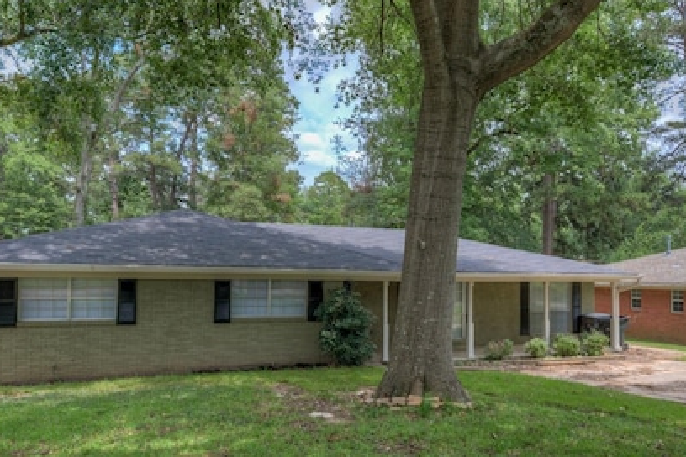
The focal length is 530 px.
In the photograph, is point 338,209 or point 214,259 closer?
point 214,259

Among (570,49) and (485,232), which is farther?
(485,232)

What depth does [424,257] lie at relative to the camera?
6.83 metres

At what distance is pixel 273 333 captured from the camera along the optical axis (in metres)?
11.8

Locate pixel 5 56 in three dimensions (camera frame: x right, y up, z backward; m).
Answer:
(-9.53, 4.83, -15.72)

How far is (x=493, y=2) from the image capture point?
19.2 m

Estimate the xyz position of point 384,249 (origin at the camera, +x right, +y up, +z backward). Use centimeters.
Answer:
(115, -61, -1477)

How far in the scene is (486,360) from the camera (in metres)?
13.6

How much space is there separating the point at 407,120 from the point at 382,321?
1260 centimetres

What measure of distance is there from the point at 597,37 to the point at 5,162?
27598 millimetres

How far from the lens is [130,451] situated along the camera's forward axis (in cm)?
499

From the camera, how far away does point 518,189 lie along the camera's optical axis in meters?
26.2

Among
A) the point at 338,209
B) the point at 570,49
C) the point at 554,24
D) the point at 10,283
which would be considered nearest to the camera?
the point at 554,24

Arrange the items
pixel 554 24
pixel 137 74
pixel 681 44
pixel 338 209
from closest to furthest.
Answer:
pixel 554 24 → pixel 137 74 → pixel 681 44 → pixel 338 209

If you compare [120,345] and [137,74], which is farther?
[137,74]

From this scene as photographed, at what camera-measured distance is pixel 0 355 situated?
9793 mm

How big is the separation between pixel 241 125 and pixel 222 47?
19.2 m

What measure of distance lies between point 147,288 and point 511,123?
12.6 m

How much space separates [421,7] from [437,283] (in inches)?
138

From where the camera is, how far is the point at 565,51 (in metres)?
12.1

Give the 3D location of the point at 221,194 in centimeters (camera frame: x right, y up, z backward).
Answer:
(-660, 180, -2933)

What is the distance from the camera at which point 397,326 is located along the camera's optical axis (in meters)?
6.90

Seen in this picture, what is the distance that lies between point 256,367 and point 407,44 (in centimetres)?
862
